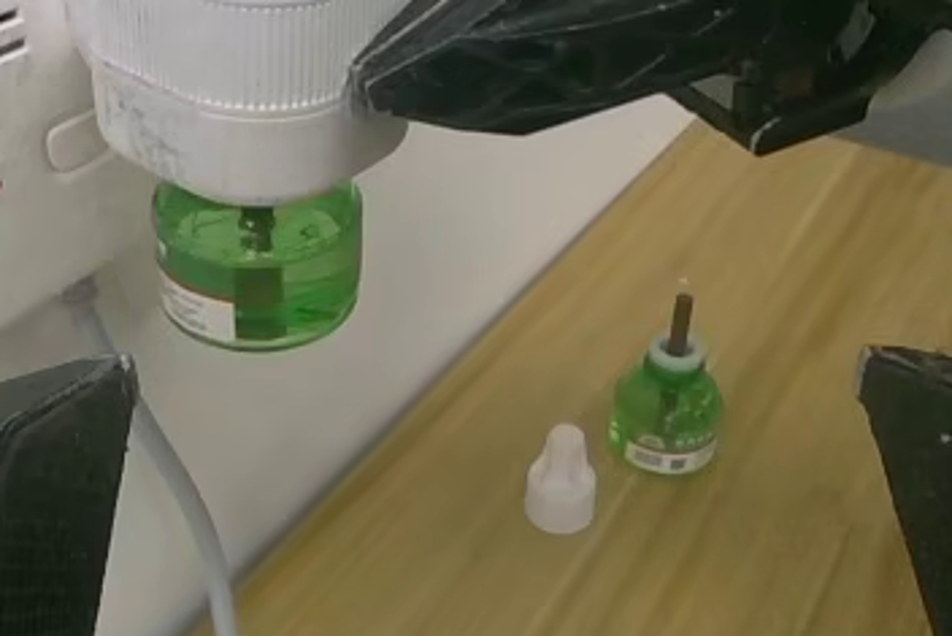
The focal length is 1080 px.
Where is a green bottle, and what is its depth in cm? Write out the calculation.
Location: (258, 258)
Endpoints: (161, 268), (361, 265)
Apparent size = sqrt((361 - 161)**2 + (268 - 265)**2) = 200 px
Real size ~ 3.8 cm
Distance = focal length * real size / apparent size = 1080 * 3.8 / 200 = 20.5 cm
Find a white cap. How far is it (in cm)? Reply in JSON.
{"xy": [558, 480], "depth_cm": 38.0}
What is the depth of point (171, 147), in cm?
17.3
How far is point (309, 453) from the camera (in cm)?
40.2
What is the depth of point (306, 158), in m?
0.172
